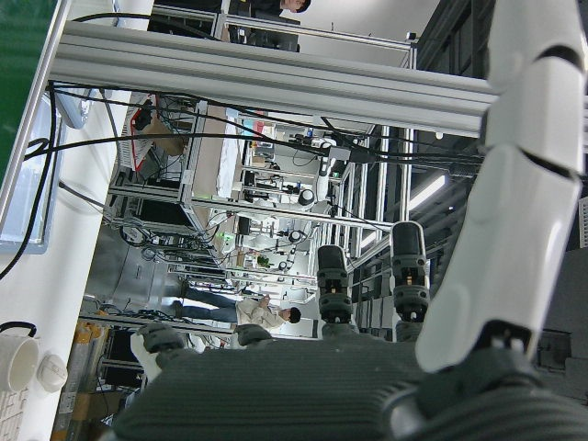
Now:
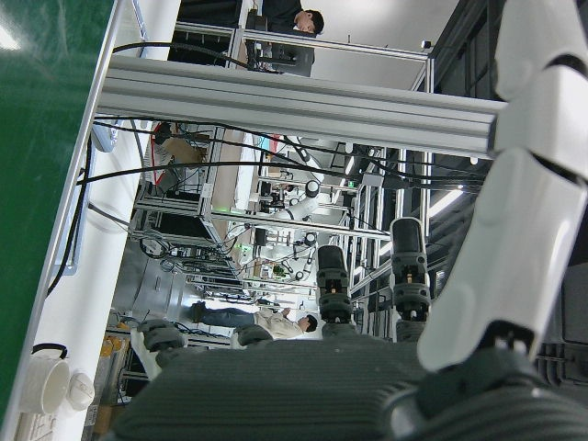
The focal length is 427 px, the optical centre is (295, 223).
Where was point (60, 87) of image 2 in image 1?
[7, 39]
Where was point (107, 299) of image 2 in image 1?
[80, 282]
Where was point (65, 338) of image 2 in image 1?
[35, 318]
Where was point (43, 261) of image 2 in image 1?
out of view
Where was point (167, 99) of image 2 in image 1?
[132, 68]
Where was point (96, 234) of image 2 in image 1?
[68, 214]
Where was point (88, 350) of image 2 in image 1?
[61, 332]
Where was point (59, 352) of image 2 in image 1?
[28, 330]
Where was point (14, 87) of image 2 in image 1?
out of view
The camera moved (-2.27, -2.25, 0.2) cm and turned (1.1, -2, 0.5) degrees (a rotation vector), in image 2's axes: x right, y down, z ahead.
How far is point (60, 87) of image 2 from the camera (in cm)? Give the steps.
Same point in image 1: (7, 39)
Lens distortion: small
With the camera's turn undone = (7, 39) rotated by (-1.1, 2, -0.5) degrees = (29, 55)
Parallax in y = 55 - 87 = -32 px
Pixels from centre = 55 - 223 = -168 px
Depth = (focal length · move down - pixels from centre · move ahead) / parallax = (427 · (-2.25) - (-168) · 0.2) / (-32) = (-960.75 - (-33.6)) / (-32) = -927.15 / (-32) = 29.0 cm
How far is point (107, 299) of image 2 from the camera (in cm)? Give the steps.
Same point in image 1: (80, 282)
Lens distortion: small
With the camera's turn undone = (80, 282) rotated by (-1.1, 2, -0.5) degrees = (98, 291)
Parallax in x = 98 - 107 = -9 px, too small to triangulate
Estimated depth ≈ 109.8 cm
